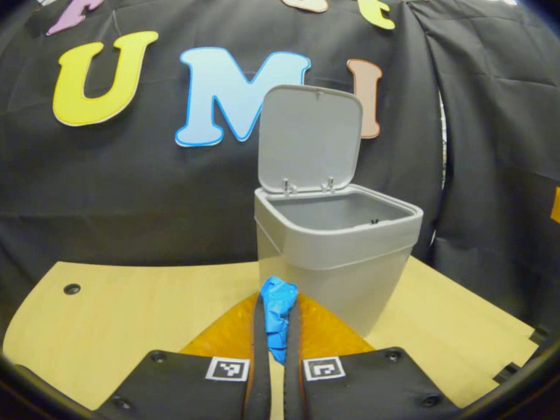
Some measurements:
Query: I'd like to know which is nearer the camera: the spot at x=157, y=322 or the bin at x=336, y=255. Tell me briefly.
Result: The bin at x=336, y=255 is nearer the lens.
Query: how far away is the spot at x=363, y=271 from the bin at x=336, y=255
Answer in centimetres. Tell me briefly.
Result: ~6.5 cm
Query: Between the spot at x=363, y=271 and the spot at x=385, y=322, how much farther out is the latter (centimetres)? Tell me briefly.
Result: Estimated 14.9 cm.
Query: Estimate how far the spot at x=405, y=129 lies from the spot at x=385, y=322 in the physical scene. Answer in centimetres. Tell me briefly.
Result: That's roughly 77.4 cm.
Query: How far off is the spot at x=135, y=85 from whoever took this picture (centimetres)? Tell me briefly.
Result: I'd say 46.3 cm.
Query: Identify whichever of the spot at x=405, y=129 and the spot at x=292, y=44 lies farther from the camera. Tell me briefly.
Result: The spot at x=405, y=129, I'd say.
Query: Compute the depth of the spot at x=98, y=175 in camera coordinates. Answer in centimetres. Tell me briefly.
Result: Maybe 51.1 cm.
